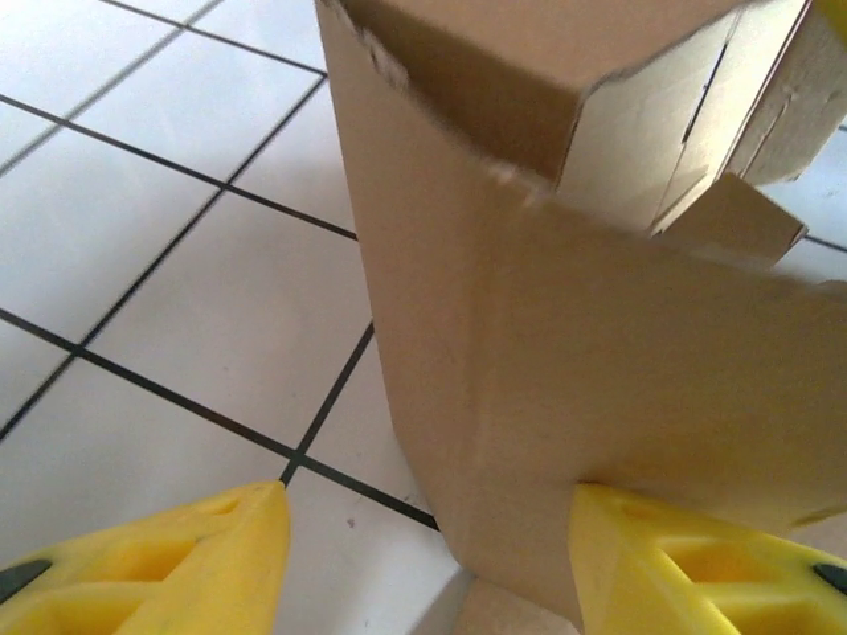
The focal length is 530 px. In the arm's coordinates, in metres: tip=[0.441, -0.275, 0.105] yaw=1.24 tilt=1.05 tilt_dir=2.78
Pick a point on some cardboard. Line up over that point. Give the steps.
Cardboard: at (569, 359)
Spot straight below the gripper: (414, 579)
Offset right in the picture: about 0.017 m
Offset up in the picture: about 0.010 m
Picture right, in the arm's axes = (cos(yaw), sin(yaw)) = (cos(1.24), sin(1.24)) = (0.325, 0.946)
Picture up, in the arm's axes = (-sin(yaw), cos(yaw)) = (-0.946, 0.325)
Move = offset right * picture right + offset up * picture up = 0.017 * (0.325, 0.946) + 0.010 * (-0.946, 0.325) = (-0.004, 0.019) m
Goal = tip + move = (0.441, -0.275) + (-0.004, 0.019) = (0.437, -0.256) m
Distance to move = sqrt((-0.004)^2 + 0.019^2) = 0.019 m
Lined up to begin with (within 0.02 m)? 0.019 < 0.02, so yes
